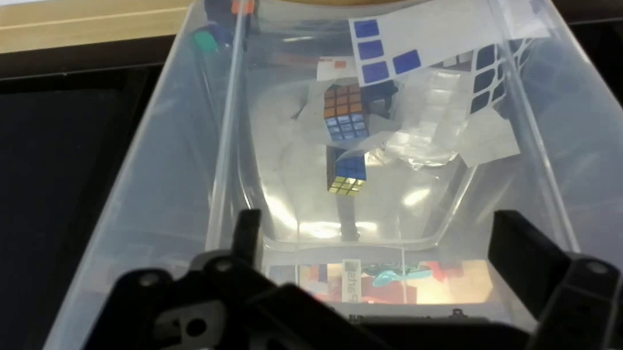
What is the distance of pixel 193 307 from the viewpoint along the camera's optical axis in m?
0.109

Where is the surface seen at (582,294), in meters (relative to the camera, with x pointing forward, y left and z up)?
(0.100, -0.063, -0.028)

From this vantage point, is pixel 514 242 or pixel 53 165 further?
pixel 53 165

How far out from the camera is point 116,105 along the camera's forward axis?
0.329 meters

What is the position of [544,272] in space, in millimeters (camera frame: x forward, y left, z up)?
(130, -70, -30)

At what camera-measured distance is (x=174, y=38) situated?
35.1cm

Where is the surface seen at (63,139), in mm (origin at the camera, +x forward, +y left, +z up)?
(320, 190, 27)

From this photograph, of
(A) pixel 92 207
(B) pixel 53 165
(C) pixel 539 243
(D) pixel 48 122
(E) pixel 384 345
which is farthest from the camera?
(D) pixel 48 122

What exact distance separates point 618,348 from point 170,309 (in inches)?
4.72

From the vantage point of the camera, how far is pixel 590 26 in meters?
0.302

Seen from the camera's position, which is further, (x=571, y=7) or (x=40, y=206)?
(x=571, y=7)

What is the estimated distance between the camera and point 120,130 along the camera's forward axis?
1.015 feet

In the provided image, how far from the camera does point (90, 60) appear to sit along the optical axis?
351mm

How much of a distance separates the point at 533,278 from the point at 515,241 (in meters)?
0.014

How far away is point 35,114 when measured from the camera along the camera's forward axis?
1.114 ft

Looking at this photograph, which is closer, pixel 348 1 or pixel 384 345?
pixel 384 345

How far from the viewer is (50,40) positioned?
36.0 centimetres

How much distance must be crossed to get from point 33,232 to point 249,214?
20.5cm

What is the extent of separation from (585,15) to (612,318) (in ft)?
0.938

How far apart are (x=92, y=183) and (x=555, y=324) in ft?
0.928

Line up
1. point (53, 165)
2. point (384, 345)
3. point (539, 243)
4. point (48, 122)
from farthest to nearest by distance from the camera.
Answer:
point (48, 122) → point (53, 165) → point (539, 243) → point (384, 345)

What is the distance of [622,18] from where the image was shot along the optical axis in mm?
299

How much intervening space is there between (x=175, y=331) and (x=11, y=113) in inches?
12.94
